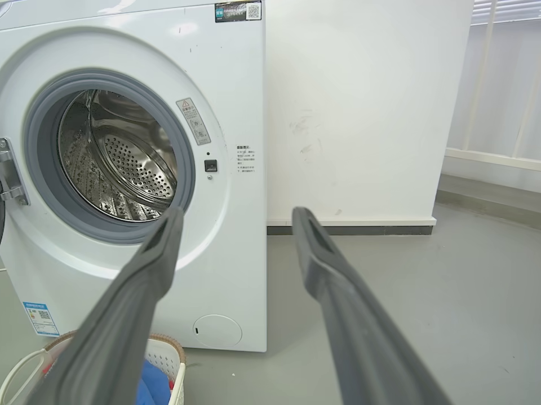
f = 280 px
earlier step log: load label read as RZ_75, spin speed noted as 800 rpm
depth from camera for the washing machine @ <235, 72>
approx. 0.414m
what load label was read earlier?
RZ_75
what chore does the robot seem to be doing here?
doing the laundry
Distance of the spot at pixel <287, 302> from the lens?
approx. 0.855m
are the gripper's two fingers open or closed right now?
open
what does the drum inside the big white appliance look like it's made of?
shiny metal
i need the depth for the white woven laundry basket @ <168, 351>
approx. 0.542m
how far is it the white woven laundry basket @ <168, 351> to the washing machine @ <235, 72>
approx. 0.540m
